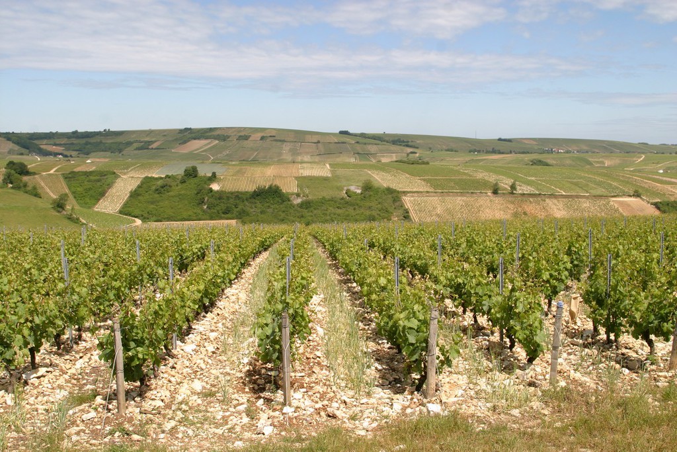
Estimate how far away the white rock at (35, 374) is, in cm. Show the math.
Endpoints: (22, 378), (51, 369)
Real span ≈ 41.9 cm
Apparent span = √((51 - 22)² + (378 - 369)²) = 30 px
Focal length ≈ 540 px
Depth = focal length × real span / apparent span = 540 × 41.9 / 30 = 754.2 cm
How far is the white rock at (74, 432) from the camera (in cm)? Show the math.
Endpoints: (66, 434), (83, 427)
Real span ≈ 20.6 cm
Apparent span = √((83 - 66)² + (434 - 427)²) = 18 px
Depth = focal length × real span / apparent span = 540 × 20.6 / 18 = 618.0 cm
